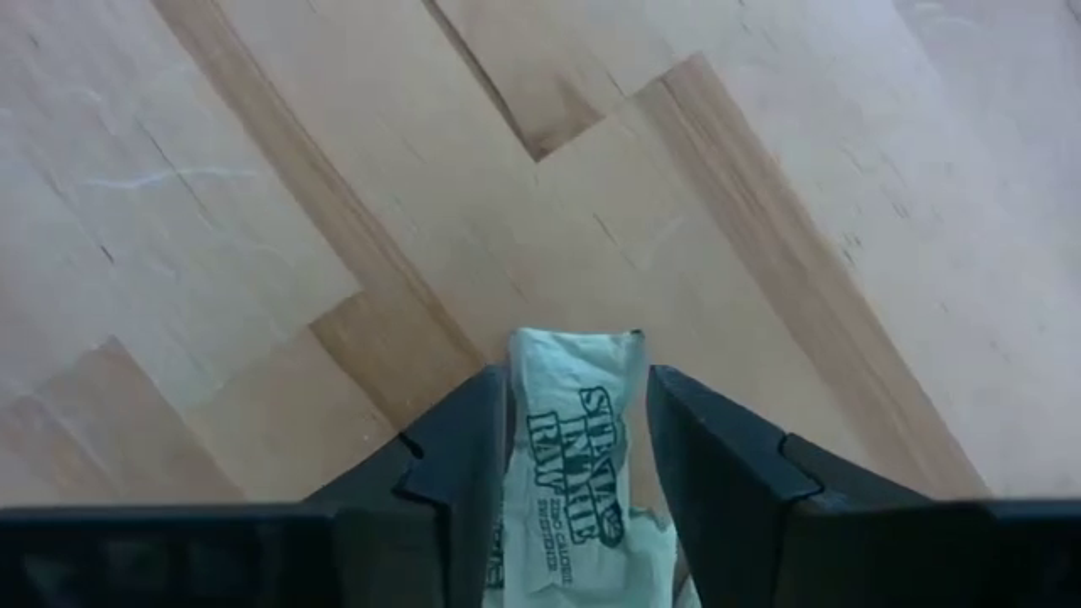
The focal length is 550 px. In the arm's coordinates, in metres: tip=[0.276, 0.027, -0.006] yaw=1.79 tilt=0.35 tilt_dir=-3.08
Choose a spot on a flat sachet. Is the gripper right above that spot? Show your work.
Flat sachet: at (575, 429)
Where the gripper would land: (590, 395)
Offset right in the picture ≈ -0.003 m
Offset up in the picture ≈ -0.005 m
Picture right, in the arm's axes = (cos(yaw), sin(yaw)) = (cos(1.79), sin(1.79)) = (-0.217, 0.976)
Picture up, in the arm's axes = (-sin(yaw), cos(yaw)) = (-0.976, -0.217)
Move = offset right × picture right + offset up × picture up = -0.003 × (-0.217, 0.976) + (-0.005) × (-0.976, -0.217) = (0.006, -0.002) m
New position = tip + move = (0.276, 0.027) + (0.006, -0.002) = (0.282, 0.025) m
Distance to move = √(0.006² + (-0.002)²) = 0.006 m
Lined up (within 0.02 m)? 0.006 < 0.02, so yes
